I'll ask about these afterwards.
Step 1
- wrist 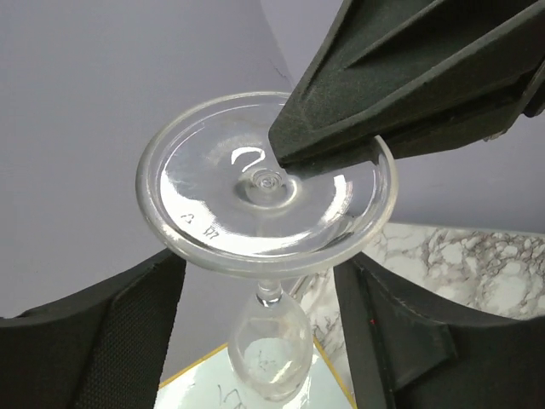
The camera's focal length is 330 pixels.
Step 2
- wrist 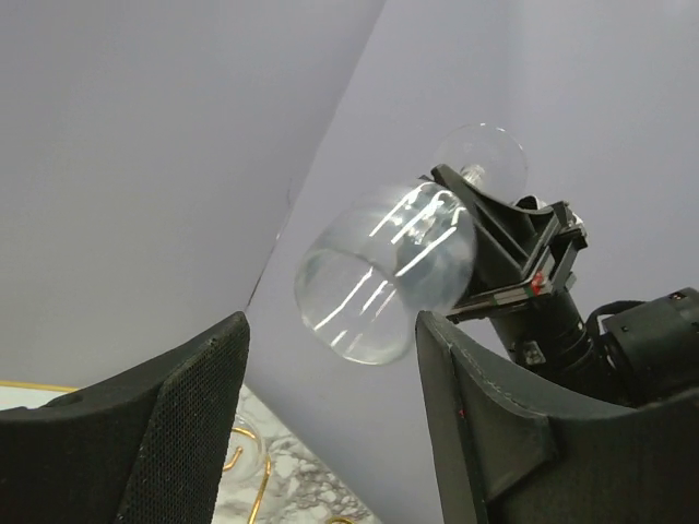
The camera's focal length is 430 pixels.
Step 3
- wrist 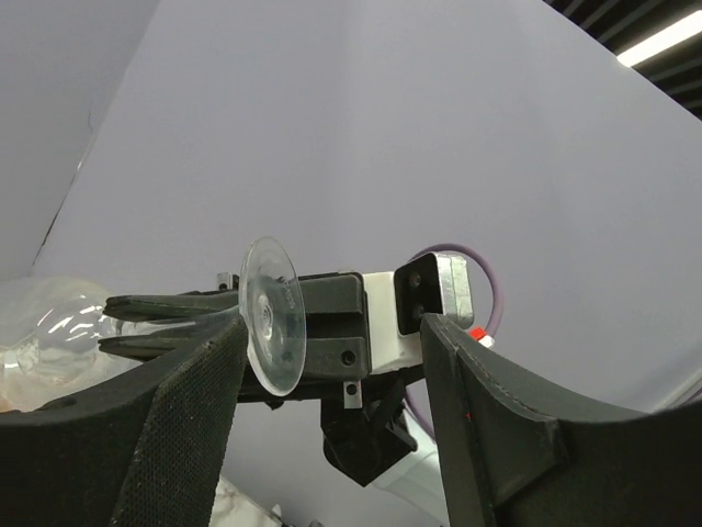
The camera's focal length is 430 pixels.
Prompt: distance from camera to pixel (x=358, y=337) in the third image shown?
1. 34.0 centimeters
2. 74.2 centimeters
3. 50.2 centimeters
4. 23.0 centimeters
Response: 4

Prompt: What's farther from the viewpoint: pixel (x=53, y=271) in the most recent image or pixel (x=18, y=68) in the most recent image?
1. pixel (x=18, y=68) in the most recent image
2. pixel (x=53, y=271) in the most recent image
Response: 2

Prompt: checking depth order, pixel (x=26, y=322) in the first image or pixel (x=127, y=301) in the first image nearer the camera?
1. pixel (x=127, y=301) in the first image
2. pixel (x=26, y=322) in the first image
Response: 2

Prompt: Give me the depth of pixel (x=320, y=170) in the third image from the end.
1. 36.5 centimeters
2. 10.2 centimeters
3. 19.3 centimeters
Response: 2

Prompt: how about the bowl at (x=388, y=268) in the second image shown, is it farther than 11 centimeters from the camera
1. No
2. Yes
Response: 2

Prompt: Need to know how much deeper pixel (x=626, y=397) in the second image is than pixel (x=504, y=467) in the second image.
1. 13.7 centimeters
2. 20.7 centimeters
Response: 2

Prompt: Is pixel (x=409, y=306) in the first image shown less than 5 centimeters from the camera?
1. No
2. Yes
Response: 1

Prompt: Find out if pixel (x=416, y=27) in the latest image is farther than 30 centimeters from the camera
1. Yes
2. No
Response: 1

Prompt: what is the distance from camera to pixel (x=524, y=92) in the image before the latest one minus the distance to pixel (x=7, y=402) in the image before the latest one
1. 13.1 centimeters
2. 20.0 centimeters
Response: 1

